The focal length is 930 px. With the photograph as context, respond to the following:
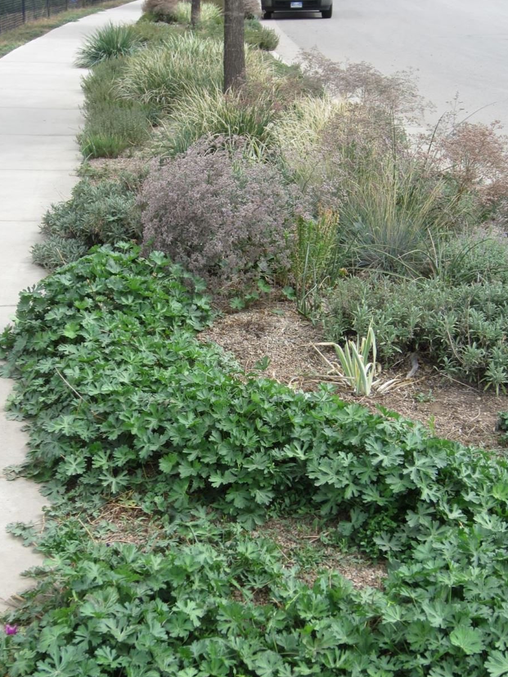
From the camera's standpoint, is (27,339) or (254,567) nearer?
(254,567)

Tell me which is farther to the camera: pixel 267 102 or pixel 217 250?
pixel 267 102

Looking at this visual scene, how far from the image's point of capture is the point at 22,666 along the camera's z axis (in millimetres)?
2595

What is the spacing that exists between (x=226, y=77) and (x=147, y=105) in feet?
5.08

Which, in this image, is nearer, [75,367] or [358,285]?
[75,367]

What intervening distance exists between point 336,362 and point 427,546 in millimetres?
1934

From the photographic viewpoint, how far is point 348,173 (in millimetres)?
6626

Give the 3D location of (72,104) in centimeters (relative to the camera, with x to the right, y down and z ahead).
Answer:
(-249, -321, 1277)

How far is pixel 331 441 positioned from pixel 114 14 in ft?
88.3

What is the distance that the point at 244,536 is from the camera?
3411 millimetres

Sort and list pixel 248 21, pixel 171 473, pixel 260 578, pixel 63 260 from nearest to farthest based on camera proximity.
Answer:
1. pixel 260 578
2. pixel 171 473
3. pixel 63 260
4. pixel 248 21

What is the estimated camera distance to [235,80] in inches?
386

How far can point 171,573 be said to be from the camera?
9.66 feet

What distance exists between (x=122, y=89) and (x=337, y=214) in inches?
258

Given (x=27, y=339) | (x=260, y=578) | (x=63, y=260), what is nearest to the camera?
(x=260, y=578)

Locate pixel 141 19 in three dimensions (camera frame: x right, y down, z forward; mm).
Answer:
(-2843, -8044, 23579)

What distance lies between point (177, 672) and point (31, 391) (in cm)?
221

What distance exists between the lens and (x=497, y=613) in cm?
266

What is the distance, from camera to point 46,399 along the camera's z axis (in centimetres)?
431

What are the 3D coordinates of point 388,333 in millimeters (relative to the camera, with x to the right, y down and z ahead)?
(710, -23, 4914)

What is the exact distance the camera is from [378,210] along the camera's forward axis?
603 cm

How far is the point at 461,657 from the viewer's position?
101 inches

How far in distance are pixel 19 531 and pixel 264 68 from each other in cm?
928
